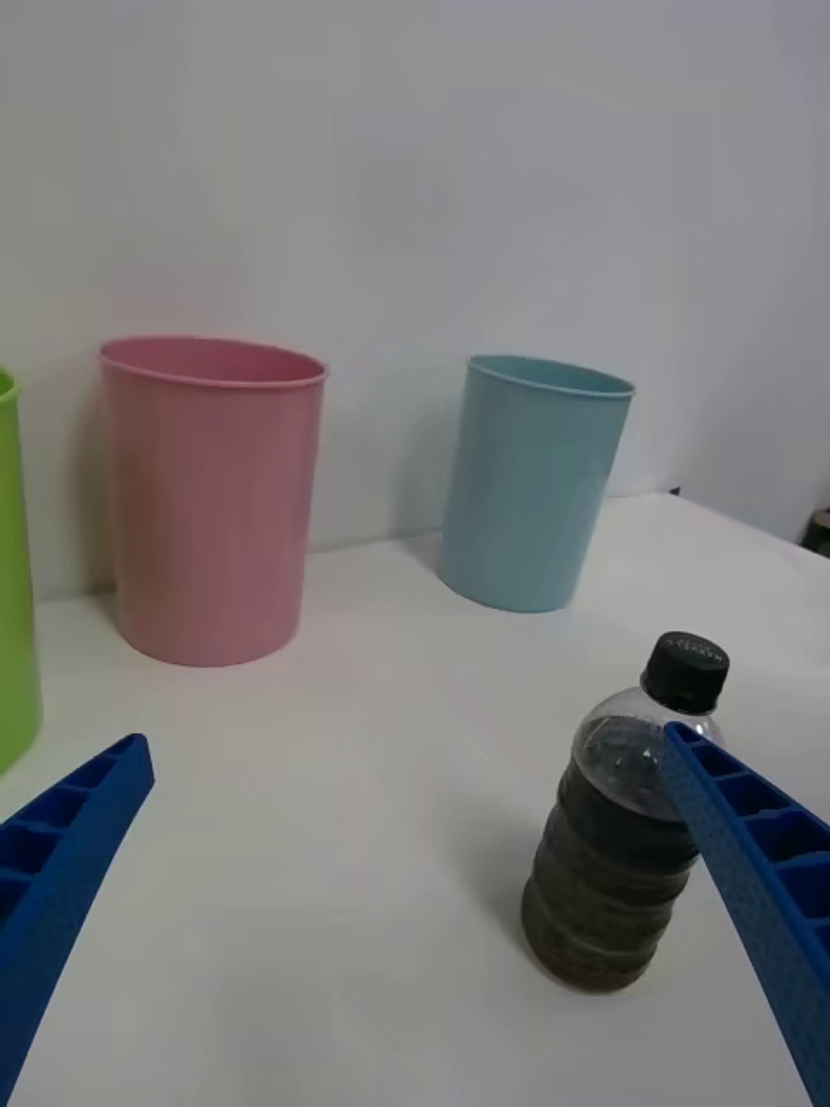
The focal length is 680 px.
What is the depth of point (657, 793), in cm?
28.1
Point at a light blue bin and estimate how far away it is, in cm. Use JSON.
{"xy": [528, 478], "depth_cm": 61.7}
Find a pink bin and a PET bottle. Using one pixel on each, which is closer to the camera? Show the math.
Pink bin: pixel (210, 495), depth ≈ 46.3 cm
PET bottle: pixel (619, 832), depth ≈ 29.0 cm
Comparison: 29.0 < 46.3
Closer: PET bottle
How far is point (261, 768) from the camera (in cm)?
43.6
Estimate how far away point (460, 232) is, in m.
0.67
